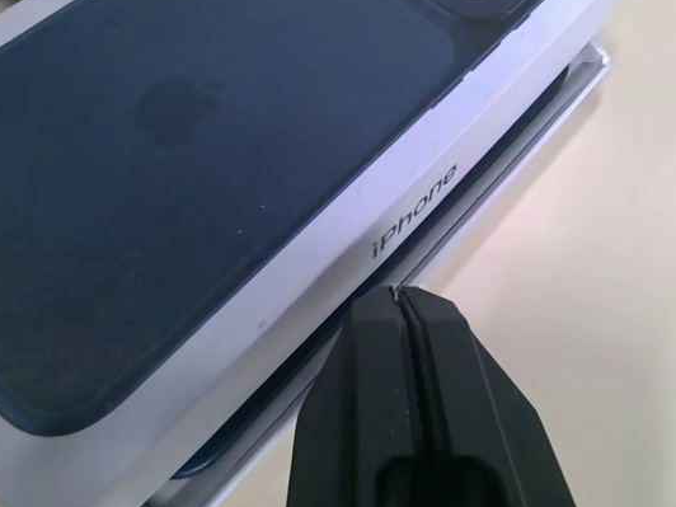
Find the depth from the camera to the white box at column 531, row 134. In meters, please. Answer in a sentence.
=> From the viewpoint of this photo, the white box at column 531, row 134 is 0.147 m away.
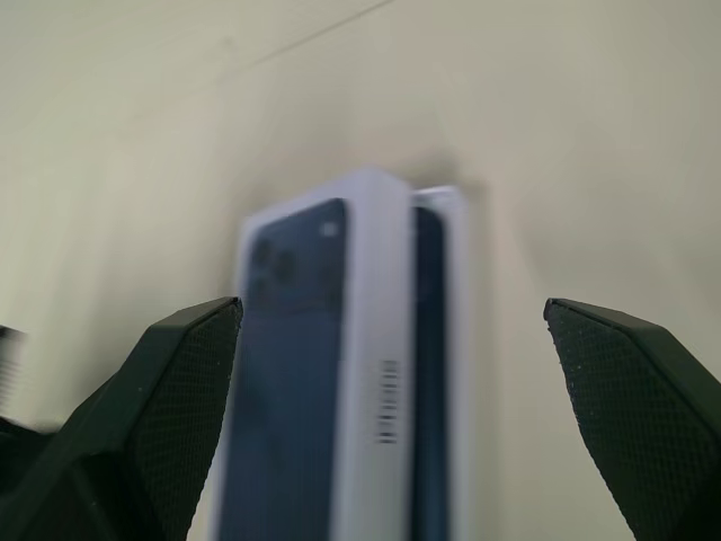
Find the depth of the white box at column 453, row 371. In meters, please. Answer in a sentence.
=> From the viewpoint of this photo, the white box at column 453, row 371 is 0.157 m away.
